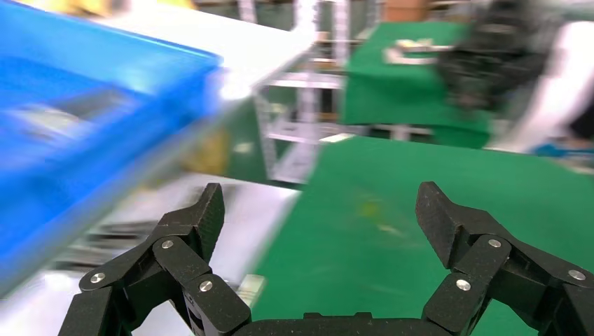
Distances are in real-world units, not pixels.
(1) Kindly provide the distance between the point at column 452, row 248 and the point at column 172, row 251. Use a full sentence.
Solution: Going straight from the point at column 452, row 248 to the point at column 172, row 251 covers 0.106 metres.
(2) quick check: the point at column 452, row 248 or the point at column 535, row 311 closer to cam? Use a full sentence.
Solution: Comparing the point at column 452, row 248 with the point at column 535, row 311, the nearer to the camera is the point at column 535, row 311.
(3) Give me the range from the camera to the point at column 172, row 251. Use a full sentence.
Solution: The camera is separated from the point at column 172, row 251 by 0.102 metres.
